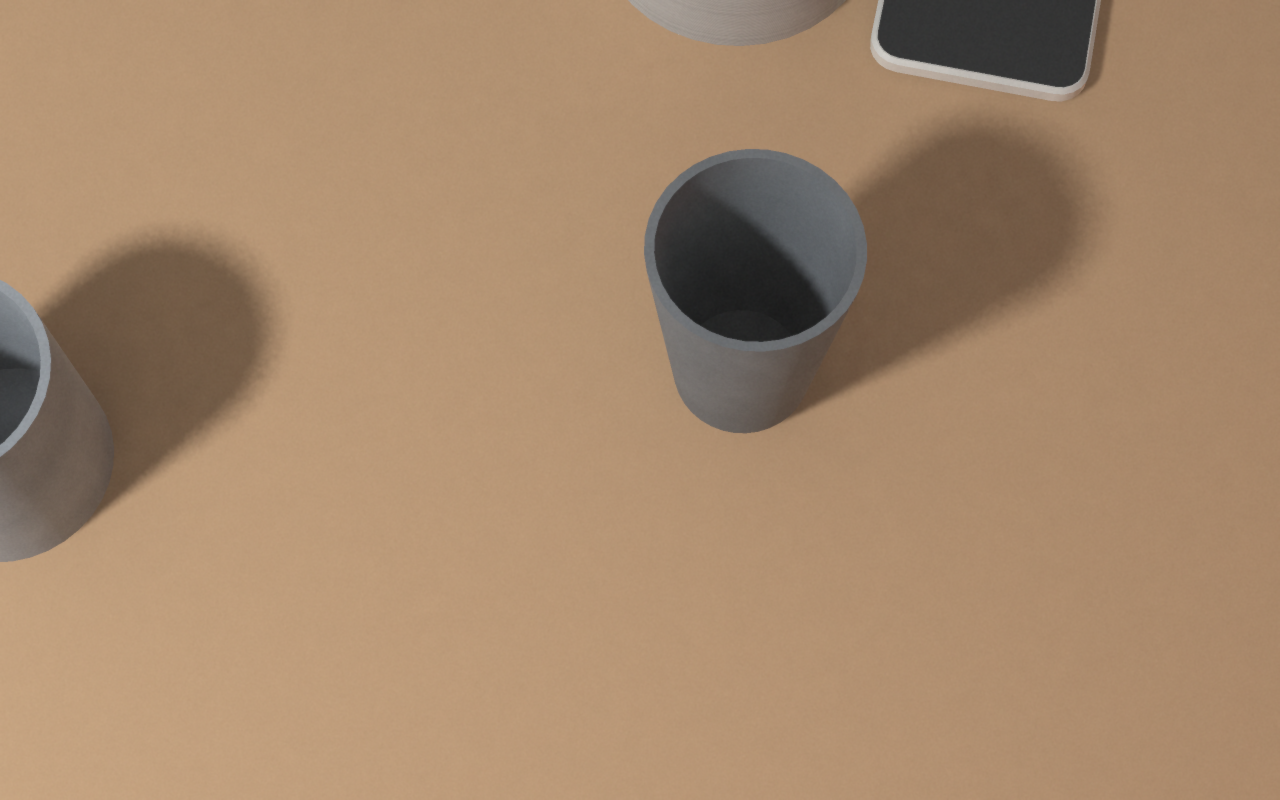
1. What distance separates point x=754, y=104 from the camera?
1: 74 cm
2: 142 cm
1
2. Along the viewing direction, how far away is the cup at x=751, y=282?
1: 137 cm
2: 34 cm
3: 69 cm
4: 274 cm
3
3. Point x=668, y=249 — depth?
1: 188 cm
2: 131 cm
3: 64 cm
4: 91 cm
3
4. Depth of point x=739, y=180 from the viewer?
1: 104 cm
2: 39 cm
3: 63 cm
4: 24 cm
3
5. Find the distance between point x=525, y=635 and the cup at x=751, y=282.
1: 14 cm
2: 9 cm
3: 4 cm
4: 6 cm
1
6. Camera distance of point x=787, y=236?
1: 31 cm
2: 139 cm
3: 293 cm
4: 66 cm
4
